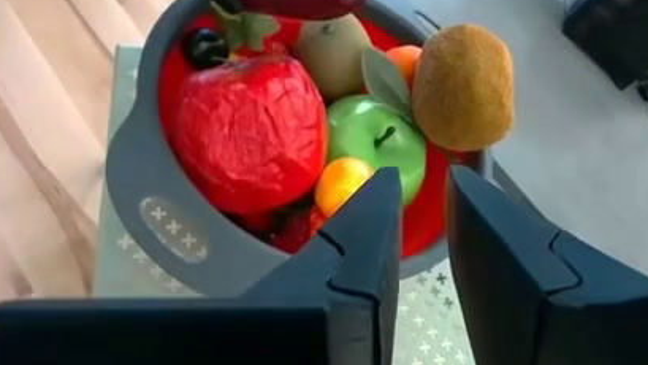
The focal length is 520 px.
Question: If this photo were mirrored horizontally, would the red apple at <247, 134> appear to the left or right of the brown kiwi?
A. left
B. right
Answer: B

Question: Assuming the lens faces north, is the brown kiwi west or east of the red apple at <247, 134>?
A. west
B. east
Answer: B

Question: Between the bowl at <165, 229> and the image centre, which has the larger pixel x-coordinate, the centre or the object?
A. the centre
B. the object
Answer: A

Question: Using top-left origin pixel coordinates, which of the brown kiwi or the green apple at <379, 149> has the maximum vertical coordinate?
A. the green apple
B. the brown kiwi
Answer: A

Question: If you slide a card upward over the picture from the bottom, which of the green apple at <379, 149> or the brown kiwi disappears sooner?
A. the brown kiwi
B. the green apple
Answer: B

